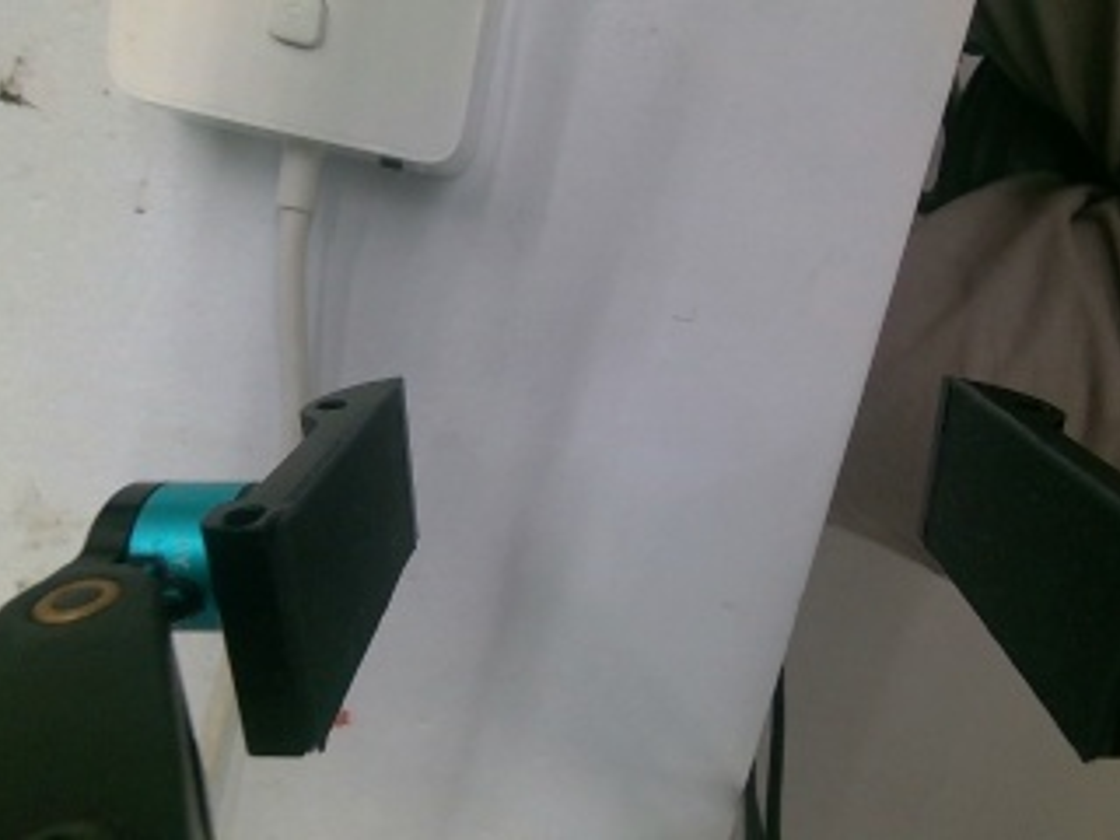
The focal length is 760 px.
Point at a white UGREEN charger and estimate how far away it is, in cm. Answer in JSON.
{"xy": [351, 75], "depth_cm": 18.2}
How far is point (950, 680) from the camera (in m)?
1.06
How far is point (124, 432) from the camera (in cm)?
22.6
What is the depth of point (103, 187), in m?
0.21
